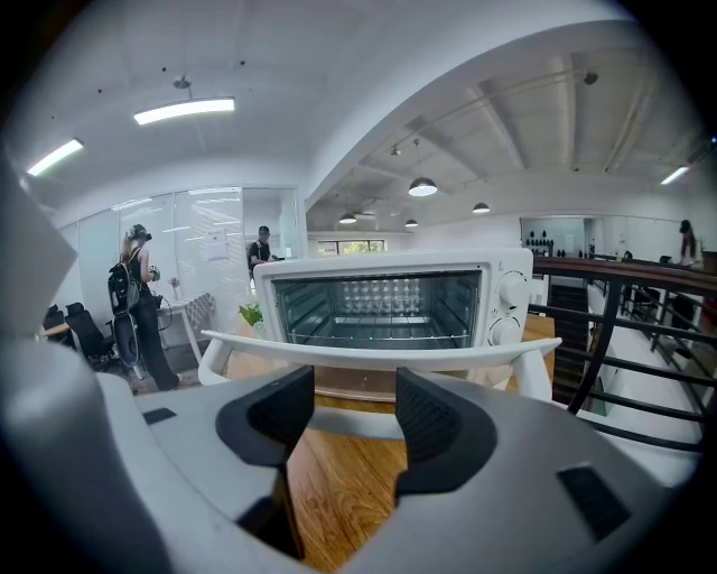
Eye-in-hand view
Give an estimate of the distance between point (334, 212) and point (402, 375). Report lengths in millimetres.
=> I'd say 5848 mm.
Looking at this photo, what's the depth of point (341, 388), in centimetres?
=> Looks like 28.7 cm.
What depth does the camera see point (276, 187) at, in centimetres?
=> Roughly 263.7 cm.
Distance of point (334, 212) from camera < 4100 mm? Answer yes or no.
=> No.
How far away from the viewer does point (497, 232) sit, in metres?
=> 4.466 m, roughly.
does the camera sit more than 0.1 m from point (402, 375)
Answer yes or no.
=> No.
